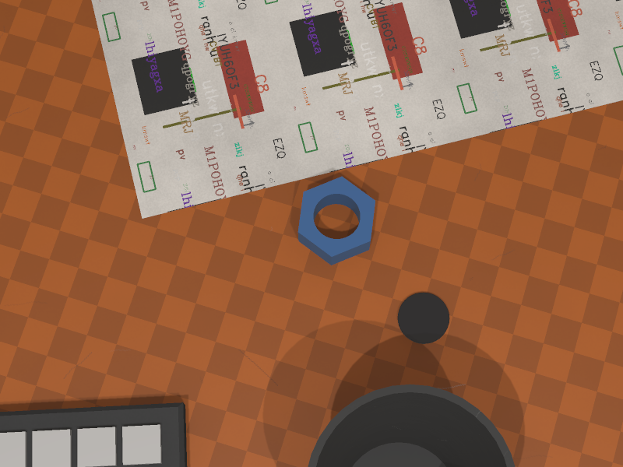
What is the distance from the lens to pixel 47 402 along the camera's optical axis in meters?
0.57

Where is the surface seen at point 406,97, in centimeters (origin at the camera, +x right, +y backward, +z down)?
(4.4, -60.9, -6.3)

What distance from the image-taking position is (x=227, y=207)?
59.7cm

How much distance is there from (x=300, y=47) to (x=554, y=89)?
12.0 centimetres

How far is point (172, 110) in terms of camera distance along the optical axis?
60.8cm

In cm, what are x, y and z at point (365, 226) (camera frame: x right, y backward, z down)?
(2.4, -57.7, -0.3)

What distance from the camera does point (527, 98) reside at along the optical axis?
60.9 cm

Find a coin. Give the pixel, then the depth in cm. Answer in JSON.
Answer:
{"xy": [423, 317], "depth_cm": 58.2}

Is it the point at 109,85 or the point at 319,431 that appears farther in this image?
the point at 109,85

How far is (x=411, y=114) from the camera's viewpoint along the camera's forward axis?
0.61m

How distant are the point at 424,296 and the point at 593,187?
0.09 meters

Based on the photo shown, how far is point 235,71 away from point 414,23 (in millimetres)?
87

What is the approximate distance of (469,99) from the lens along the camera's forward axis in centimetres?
60.9

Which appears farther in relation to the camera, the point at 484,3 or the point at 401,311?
the point at 484,3

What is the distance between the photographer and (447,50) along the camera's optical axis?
0.61 m

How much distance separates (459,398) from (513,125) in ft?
0.53

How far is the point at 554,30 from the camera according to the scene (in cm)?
61.7
